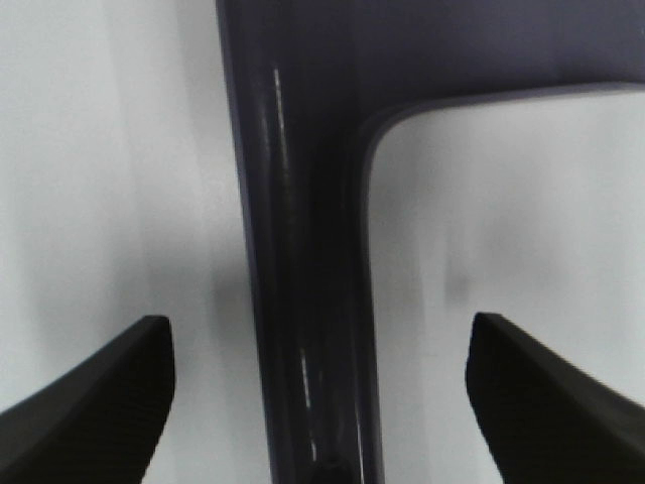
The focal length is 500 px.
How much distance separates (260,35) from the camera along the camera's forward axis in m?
0.13

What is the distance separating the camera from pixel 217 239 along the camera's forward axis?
0.14 m

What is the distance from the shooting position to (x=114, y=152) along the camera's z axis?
131 mm

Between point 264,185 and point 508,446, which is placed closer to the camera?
point 508,446

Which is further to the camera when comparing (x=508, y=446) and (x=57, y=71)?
(x=57, y=71)

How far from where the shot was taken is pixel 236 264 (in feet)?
0.45

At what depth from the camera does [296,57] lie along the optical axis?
128 millimetres

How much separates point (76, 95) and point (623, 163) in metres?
0.15

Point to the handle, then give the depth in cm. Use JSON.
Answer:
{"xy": [302, 251], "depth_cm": 13.6}

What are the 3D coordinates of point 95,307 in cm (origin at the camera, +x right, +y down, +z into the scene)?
(-6.1, 2.4, 13.7)

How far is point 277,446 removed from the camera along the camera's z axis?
0.473 ft

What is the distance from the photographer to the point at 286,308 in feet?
0.45

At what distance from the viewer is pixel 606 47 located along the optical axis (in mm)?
133

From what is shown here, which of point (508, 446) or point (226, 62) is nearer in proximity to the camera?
point (508, 446)

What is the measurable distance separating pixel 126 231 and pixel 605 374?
0.14 metres

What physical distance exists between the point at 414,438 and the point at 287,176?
0.09 m

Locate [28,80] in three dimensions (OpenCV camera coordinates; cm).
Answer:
(-7.4, -3.6, 12.8)

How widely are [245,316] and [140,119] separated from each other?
6.0 centimetres
